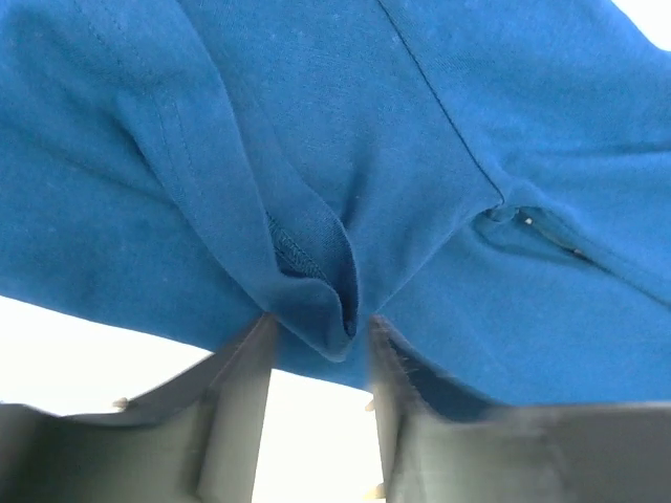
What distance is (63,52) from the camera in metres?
0.12

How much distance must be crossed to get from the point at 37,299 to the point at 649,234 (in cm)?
25.7

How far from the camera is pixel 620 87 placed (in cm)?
16.5

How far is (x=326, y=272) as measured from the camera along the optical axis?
0.516 feet

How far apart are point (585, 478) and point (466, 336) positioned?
0.17 meters

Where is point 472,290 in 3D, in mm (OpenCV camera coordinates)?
(59, 16, 185)

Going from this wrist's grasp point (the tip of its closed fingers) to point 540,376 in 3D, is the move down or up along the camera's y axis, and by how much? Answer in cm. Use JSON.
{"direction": "down", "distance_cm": 3.7}

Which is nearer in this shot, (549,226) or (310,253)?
(310,253)

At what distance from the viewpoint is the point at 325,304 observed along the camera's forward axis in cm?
15.3

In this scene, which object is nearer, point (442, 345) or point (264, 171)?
point (264, 171)

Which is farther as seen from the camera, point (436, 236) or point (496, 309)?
point (496, 309)

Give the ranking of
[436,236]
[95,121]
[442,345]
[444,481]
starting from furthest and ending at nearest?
[442,345], [436,236], [95,121], [444,481]

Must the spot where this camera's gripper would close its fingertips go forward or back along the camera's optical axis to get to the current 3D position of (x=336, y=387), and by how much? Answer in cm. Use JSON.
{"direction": "forward", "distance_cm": 4.2}

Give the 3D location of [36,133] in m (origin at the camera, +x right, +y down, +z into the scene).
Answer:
(-0.096, -0.038, 0.127)

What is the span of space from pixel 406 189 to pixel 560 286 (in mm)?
90

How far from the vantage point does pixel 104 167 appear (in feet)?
0.45

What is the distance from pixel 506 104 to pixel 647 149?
7.2cm

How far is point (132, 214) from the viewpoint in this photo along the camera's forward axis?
0.15 m

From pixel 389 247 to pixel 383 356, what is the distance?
0.07 metres

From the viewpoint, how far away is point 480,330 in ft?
0.62

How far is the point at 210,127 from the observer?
0.432 ft

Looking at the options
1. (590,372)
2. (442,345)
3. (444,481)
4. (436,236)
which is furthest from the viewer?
(590,372)

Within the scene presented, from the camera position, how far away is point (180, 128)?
13.0cm

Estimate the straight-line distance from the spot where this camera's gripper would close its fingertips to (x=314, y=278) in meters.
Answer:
0.02

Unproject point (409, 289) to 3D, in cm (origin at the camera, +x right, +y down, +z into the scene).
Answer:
(2.9, 1.5, 17.7)

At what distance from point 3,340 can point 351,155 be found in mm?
147

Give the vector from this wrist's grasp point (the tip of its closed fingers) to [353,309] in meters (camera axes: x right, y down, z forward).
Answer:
(0.013, -0.003, 0.011)
